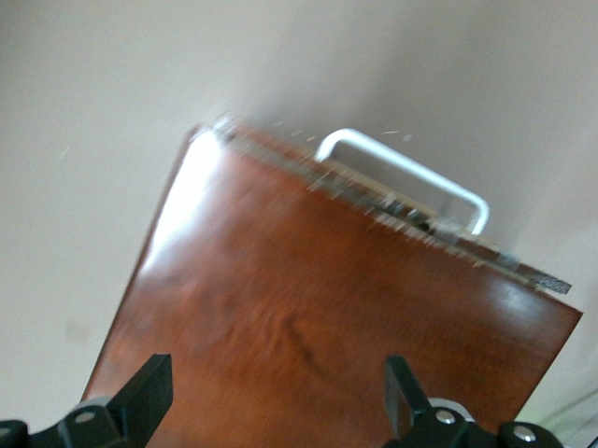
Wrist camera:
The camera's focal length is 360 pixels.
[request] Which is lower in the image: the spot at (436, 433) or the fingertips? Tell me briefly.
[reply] In the image, the spot at (436, 433) appears lower than the fingertips.
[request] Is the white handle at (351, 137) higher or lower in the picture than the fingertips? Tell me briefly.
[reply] In the picture, the white handle at (351, 137) appears higher than the fingertips.
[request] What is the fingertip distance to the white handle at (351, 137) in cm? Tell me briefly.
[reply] Roughly 20.7 cm.
